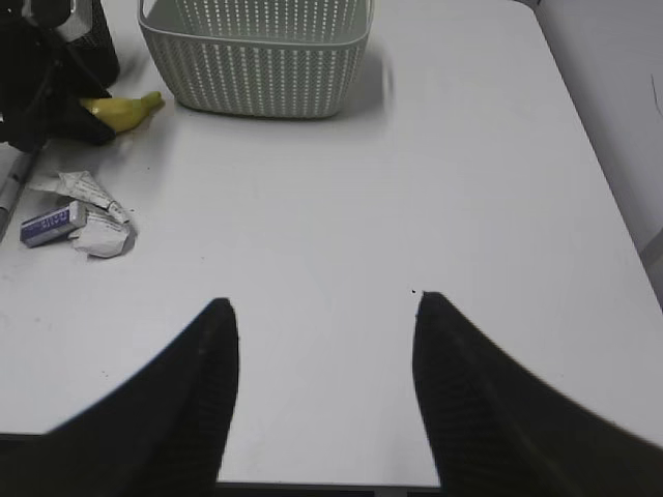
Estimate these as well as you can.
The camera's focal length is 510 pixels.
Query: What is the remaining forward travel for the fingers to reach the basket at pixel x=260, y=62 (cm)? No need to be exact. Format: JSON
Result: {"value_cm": 35}
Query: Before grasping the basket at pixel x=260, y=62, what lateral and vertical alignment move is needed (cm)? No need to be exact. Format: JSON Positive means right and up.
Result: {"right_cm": -5, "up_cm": 2}
